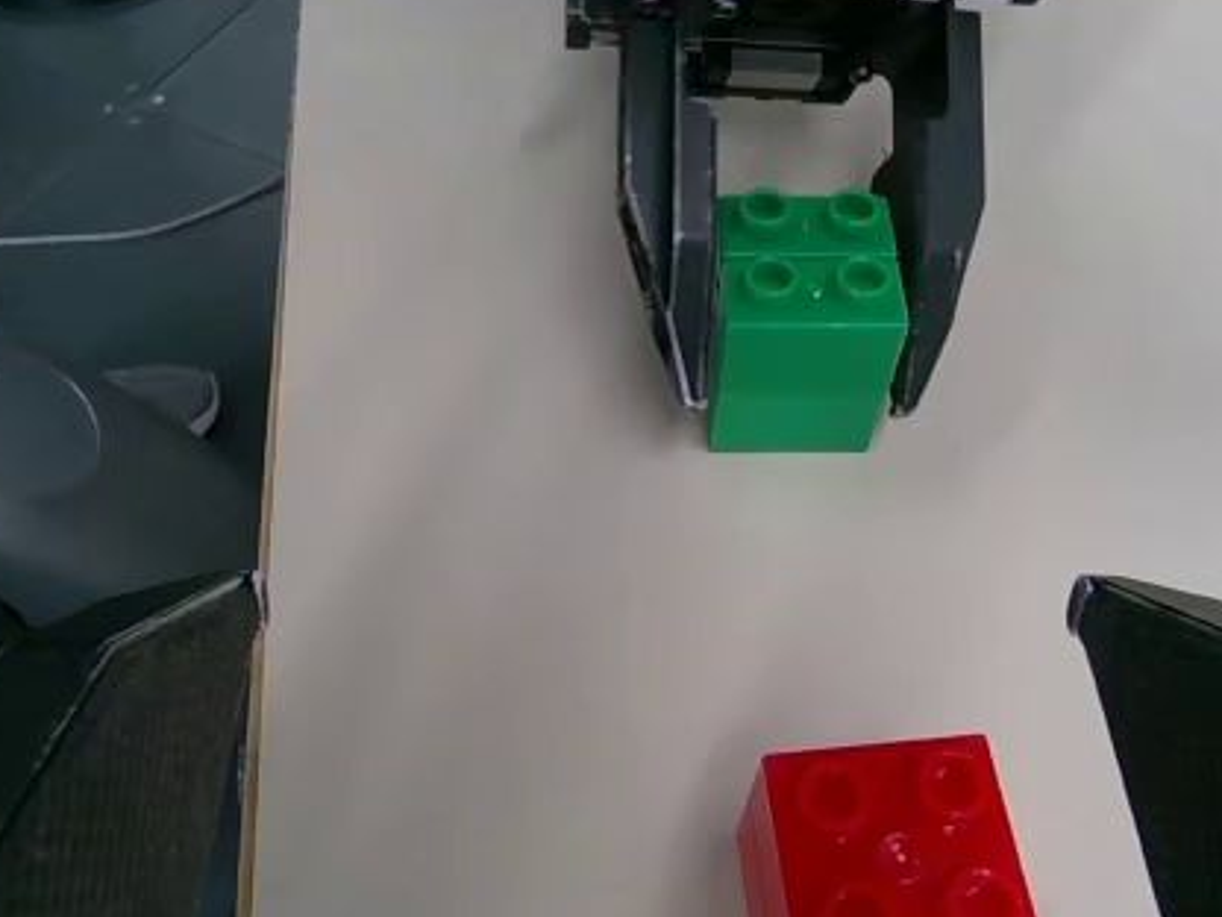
<question>Would the studded plastic green cube near [812, 310] sit on the left once the photo is rotated through 180 degrees?</question>
<answer>yes</answer>
<question>In image coordinates where y increases downward, which object has the bigger y value: the red cube near [885, 883] or the studded plastic green cube near [812, 310]?</question>
<answer>the red cube</answer>
<question>In the picture, is moving to the red cube near [885, 883] from the centre a move towards or away from the left edge?</question>
<answer>away from</answer>
